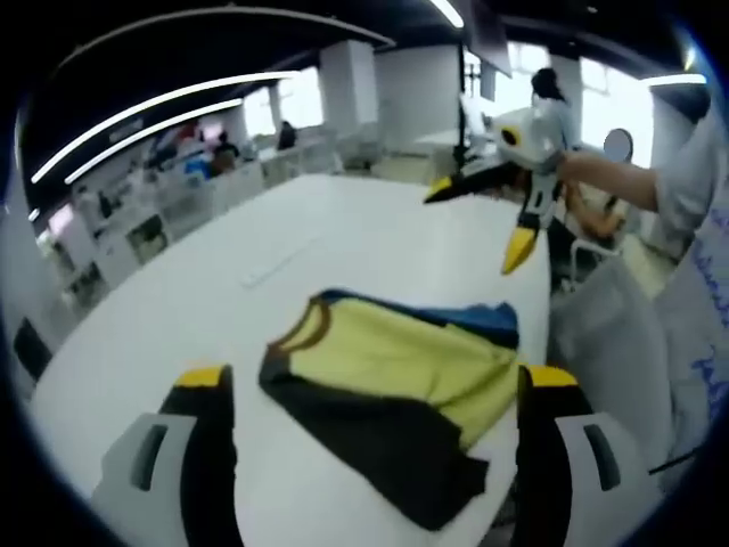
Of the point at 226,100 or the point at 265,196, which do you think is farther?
the point at 226,100

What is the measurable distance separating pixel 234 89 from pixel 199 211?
6.004 meters

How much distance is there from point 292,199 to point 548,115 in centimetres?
91.6

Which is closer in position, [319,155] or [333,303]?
[333,303]

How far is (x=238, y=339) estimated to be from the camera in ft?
1.205

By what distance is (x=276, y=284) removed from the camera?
0.487 meters

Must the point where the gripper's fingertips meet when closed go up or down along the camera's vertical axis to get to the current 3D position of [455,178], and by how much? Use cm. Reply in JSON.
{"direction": "up", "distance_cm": 17.0}

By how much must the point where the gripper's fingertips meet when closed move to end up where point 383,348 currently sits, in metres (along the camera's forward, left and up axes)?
(0.213, -0.016, -0.067)

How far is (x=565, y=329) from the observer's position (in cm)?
30.0

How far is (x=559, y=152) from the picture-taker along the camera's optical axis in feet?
0.624

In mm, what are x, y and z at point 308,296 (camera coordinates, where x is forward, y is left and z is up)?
(450, 127, -58)

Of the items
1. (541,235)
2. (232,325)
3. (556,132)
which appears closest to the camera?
(556,132)

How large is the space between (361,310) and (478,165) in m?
0.282

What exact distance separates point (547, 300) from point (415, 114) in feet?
17.002

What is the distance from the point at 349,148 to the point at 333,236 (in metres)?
3.145

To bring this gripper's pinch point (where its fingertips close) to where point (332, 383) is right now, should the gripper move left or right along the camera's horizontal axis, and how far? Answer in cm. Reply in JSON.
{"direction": "left", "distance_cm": 5.1}

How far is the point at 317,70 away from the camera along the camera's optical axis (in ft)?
13.408

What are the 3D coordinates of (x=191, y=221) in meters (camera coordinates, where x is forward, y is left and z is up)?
(1.427, 1.378, 0.340)

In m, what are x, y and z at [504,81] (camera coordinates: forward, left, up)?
(2.803, -2.245, 3.200)

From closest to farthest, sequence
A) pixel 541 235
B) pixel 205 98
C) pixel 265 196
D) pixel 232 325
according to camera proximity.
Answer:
1. pixel 232 325
2. pixel 541 235
3. pixel 265 196
4. pixel 205 98

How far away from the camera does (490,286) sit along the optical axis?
1.415ft

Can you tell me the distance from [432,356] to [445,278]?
0.195m

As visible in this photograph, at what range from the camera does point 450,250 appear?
1.778ft

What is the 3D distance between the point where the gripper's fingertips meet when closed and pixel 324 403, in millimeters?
186

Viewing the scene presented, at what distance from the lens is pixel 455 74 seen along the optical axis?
345.4 cm

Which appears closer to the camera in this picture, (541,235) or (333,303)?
(333,303)

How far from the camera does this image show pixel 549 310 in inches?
14.24
